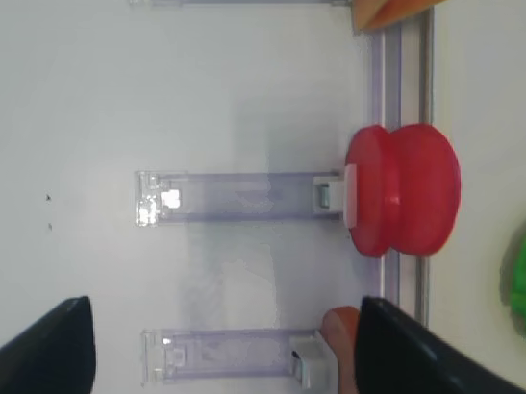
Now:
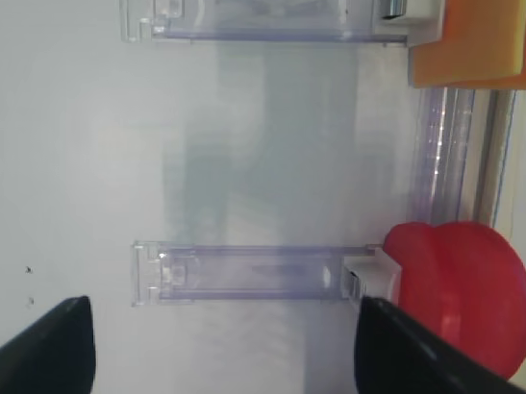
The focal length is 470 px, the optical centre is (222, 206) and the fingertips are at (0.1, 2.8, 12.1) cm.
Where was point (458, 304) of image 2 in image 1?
[403, 186]
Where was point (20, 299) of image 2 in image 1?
[41, 224]
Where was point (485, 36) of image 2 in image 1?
out of view
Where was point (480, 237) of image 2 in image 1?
[421, 135]
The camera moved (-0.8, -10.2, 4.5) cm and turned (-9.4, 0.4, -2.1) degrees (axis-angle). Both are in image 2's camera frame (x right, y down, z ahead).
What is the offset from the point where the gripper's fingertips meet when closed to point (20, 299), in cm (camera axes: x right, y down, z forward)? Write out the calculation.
Match in image 1: (41, 224)
Lens distortion: small
Without the rotation = (41, 224) rotated by (9.4, -0.4, 2.1) degrees = (37, 140)
Disparity in y = 140 - 299 = -159 px
Pixels from centre = 140 - 206 = -66 px
Depth = (focal length * move down - pixels from centre * move ahead) / disparity = (470 * (-10.2) - (-66) * 4.5) / (-159) = (-4794 - (-297)) / (-159) = -4497 / (-159) = 28.3 cm
Right of the camera = (x - centre x) * depth / focal length = (20 - 222) * 28.3 / 470 = -12.2 cm
Down from the camera = (y - centre y) * depth / focal length = (299 - 206) * 28.3 / 470 = 5.6 cm
From the fingertips = (right, down, depth) - fingertips = (-12.2, 5.6, 28.3) - (0.1, 2.8, 12.1) = (-12.3, 2.8, 16.2) cm
Between the fingers? no
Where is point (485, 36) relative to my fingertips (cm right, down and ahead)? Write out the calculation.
Match in image 1: out of view, so can't triangulate
Estimated depth ~ 18.7 cm
Right of the camera ~ 10.3 cm
Down from the camera ~ -6.7 cm
From the fingertips = (right, down, depth) - fingertips = (10.3, -6.7, 18.7) - (0.1, 2.8, 12.1) = (10.2, -9.5, 6.6) cm
Between the fingers? no
